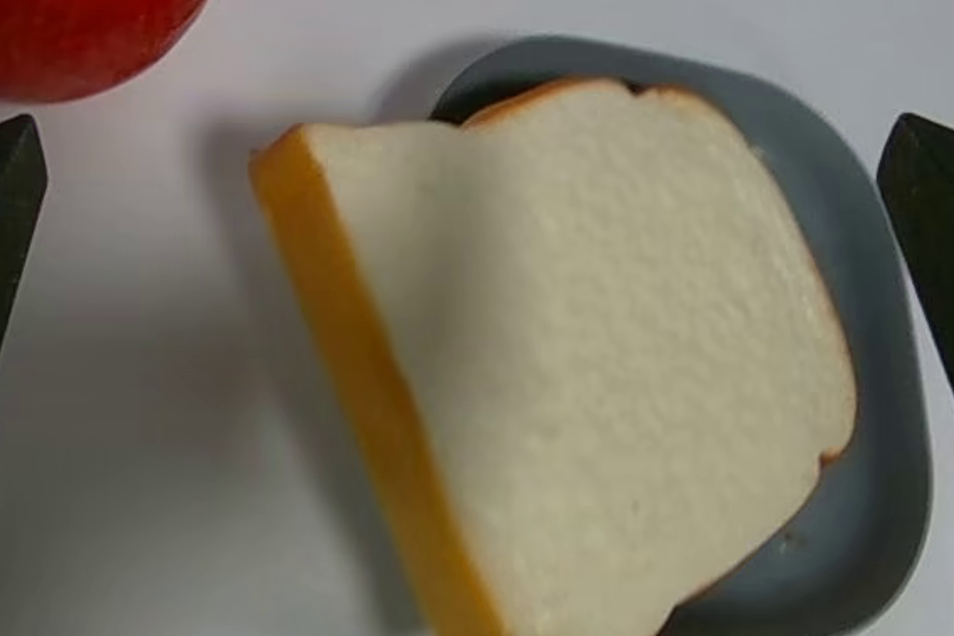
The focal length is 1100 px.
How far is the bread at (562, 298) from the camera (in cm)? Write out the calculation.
Real size ≈ 9.9 cm
Edge pixels: (489, 110), (680, 599)
Size in the image = √((680 − 489)² + (599 − 110)²) = 525 px
Distance from the camera = focal length × real size / size in the image = 1100 × 9.9 / 525 = 20.7 cm
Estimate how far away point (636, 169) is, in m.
0.239
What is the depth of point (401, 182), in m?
0.201
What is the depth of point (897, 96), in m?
0.334
